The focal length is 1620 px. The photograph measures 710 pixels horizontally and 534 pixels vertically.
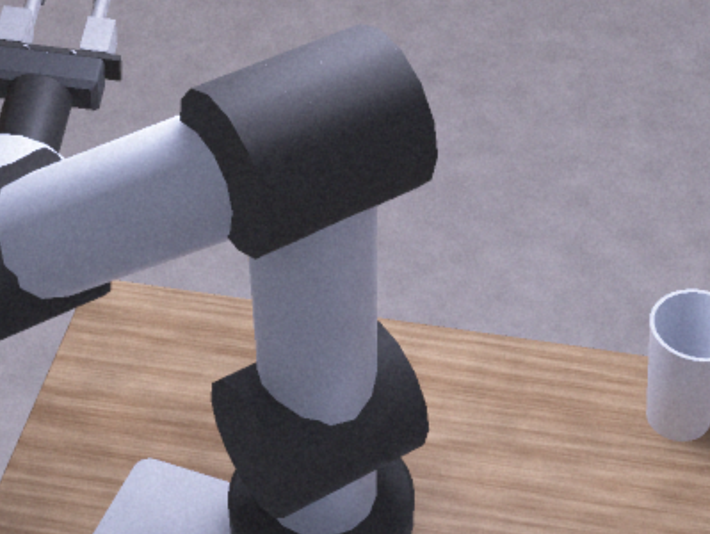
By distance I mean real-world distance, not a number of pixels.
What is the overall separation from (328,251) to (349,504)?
260mm

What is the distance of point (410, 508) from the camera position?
121.3 centimetres

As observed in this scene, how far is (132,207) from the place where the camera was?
0.983 metres

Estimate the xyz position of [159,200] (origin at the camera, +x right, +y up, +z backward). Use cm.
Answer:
(-11.7, 4.0, -97.6)

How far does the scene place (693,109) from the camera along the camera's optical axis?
8.522 feet

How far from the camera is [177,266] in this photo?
7.705 ft

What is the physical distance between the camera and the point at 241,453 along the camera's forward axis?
115.4cm

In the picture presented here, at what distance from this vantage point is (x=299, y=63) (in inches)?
37.24

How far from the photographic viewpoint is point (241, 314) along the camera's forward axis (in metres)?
1.399

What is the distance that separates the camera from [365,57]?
95.0 centimetres

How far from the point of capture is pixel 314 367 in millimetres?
1061

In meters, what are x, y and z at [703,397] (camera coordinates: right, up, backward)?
(0.272, -0.102, -1.252)

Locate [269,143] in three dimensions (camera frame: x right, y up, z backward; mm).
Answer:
(-48, 70, -912)
